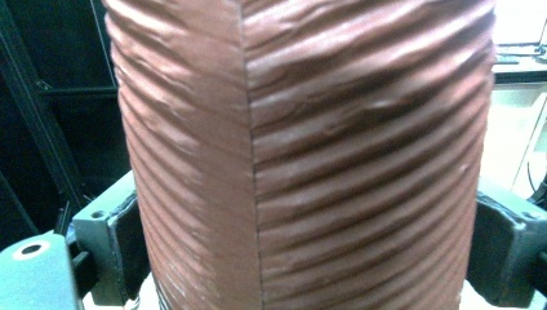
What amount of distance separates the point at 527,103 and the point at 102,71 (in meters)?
1.820

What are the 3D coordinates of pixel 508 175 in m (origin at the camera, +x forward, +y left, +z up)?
(1.434, -1.217, -0.105)

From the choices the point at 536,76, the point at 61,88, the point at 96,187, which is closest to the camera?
the point at 536,76

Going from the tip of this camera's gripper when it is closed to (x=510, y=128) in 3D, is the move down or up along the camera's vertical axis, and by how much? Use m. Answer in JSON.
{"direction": "up", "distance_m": 0.132}

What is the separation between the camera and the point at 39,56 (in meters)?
1.046

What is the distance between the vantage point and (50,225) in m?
1.256

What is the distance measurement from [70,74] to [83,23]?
0.675 feet

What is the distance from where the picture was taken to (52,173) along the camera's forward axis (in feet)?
3.975

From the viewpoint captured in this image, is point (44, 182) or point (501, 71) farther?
point (44, 182)

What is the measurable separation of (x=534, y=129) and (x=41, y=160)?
7.292ft

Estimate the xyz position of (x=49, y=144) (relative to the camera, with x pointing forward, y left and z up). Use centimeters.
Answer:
(113.8, 91.3, 4.4)

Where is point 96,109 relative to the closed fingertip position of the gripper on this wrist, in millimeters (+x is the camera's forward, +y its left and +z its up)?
(1000, 714, 188)

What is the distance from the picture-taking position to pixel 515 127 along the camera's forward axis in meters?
1.328

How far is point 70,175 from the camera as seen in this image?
1223 mm

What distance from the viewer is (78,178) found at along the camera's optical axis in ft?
4.135

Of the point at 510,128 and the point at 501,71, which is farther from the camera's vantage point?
the point at 510,128

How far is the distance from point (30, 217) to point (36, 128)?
1.258 ft

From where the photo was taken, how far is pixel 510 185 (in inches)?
57.18

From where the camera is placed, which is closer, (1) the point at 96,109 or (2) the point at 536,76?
(2) the point at 536,76

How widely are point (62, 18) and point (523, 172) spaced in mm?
2111

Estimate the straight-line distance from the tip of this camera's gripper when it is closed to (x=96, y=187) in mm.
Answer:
1455

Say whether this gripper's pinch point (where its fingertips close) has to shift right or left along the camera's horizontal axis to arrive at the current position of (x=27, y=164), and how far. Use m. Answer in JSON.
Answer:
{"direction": "left", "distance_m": 1.015}

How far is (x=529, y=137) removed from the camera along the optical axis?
1.338 m

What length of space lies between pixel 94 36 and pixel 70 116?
1.172 feet

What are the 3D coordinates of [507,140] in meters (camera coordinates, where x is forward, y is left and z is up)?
(1.362, -1.150, 0.071)

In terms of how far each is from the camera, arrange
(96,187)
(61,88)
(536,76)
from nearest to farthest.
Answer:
(536,76) < (61,88) < (96,187)

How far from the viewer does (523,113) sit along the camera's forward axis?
1296 mm
